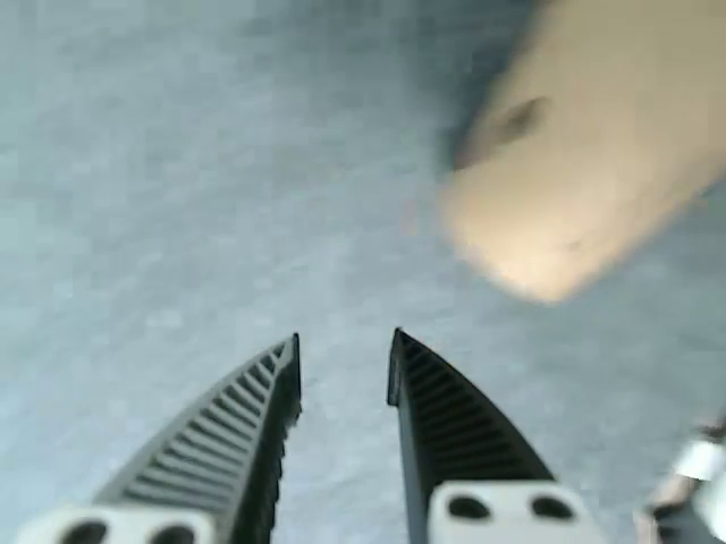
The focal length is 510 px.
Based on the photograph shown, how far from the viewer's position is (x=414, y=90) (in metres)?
0.189

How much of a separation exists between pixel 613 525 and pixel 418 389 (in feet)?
0.660

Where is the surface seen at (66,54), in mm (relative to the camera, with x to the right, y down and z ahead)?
(-105, -78, 190)

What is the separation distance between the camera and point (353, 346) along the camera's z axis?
0.220 meters

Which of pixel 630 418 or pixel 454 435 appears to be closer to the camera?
pixel 454 435

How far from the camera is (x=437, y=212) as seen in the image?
19.7 centimetres

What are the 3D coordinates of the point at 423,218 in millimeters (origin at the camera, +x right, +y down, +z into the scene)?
(28, -18, 199)

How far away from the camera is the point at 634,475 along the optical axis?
0.767 feet

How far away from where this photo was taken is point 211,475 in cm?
8.2

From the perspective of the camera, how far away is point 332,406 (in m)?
0.232

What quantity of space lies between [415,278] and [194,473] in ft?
0.448

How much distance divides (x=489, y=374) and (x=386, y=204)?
0.086m

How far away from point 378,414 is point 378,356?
2.8 centimetres

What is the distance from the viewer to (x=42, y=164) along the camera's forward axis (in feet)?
0.647

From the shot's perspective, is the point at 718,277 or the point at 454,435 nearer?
the point at 454,435

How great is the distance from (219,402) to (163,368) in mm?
136

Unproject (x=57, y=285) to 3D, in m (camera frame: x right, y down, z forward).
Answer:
(-0.120, 0.008, 0.212)

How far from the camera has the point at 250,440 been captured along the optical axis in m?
0.091

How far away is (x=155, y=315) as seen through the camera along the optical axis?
216mm

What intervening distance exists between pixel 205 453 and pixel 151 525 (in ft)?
0.060
